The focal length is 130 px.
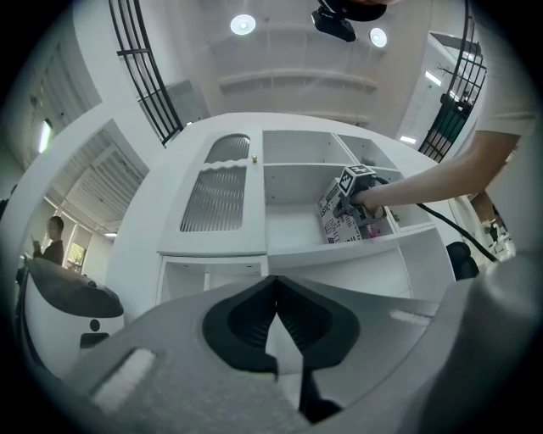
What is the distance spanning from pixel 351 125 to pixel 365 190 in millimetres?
1673

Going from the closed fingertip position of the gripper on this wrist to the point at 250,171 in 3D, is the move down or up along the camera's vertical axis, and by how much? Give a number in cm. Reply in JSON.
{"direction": "up", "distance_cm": 19.5}

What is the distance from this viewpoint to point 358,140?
631 millimetres

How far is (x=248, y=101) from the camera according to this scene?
3.04 metres

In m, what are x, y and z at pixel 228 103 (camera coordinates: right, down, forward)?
(-1.319, -3.317, 3.026)

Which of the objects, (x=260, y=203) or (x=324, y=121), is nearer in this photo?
(x=260, y=203)

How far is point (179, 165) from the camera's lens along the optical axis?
1.03 m

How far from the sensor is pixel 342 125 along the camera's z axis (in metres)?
1.30

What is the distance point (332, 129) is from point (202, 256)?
1661mm

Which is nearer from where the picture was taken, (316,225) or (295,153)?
(316,225)

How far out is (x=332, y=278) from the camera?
1.550ft

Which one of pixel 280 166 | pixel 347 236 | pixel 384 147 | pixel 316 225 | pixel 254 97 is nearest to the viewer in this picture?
pixel 347 236

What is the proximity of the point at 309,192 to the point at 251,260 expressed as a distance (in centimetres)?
43.3

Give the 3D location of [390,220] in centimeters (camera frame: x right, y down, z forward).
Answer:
(37.8, 2.1, 32.6)

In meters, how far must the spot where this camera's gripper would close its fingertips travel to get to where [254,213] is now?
0.23

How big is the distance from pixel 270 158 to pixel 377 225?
655mm

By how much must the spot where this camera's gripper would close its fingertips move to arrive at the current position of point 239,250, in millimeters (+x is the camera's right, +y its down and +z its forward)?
(-81, 27, 164)

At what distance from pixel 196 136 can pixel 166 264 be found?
70.41 inches

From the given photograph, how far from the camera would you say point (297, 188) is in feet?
1.83

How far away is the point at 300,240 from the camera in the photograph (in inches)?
21.72

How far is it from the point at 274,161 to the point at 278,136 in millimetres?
159

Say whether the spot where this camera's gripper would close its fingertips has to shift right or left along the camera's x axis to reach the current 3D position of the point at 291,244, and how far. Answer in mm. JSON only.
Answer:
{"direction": "right", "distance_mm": 73}

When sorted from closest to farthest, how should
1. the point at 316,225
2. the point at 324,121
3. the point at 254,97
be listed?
the point at 316,225 < the point at 324,121 < the point at 254,97

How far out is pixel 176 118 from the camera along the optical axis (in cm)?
162.2

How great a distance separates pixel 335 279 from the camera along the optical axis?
0.47 m

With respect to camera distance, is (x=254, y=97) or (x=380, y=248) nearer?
(x=380, y=248)

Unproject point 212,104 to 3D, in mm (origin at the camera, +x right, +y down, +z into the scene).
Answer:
(-1594, -2911, 2595)
